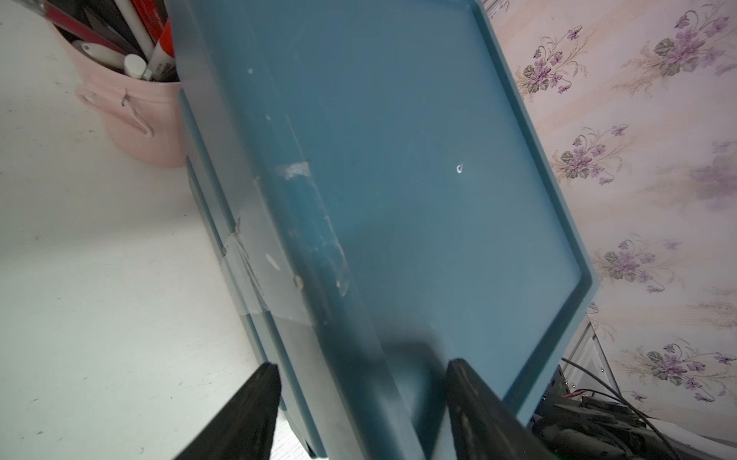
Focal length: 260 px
the pink cup offset above or below gripper aim (wrist camera) (mm):
78 up
the pink cup left/right of gripper:
left
the pink cup approach depth from the gripper tips (mm):
127
